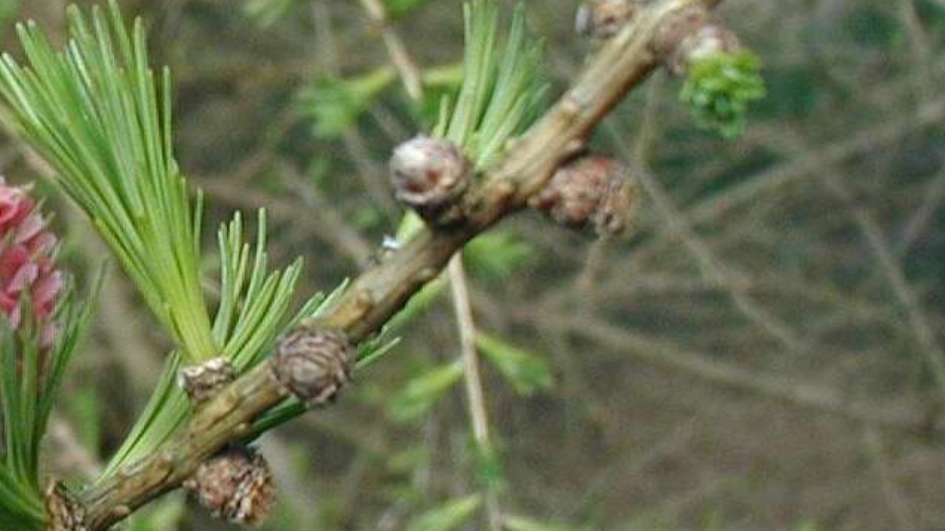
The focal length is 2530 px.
Lengthwise, the green foliage at (116, 157) comes in at around 3.1 cm.
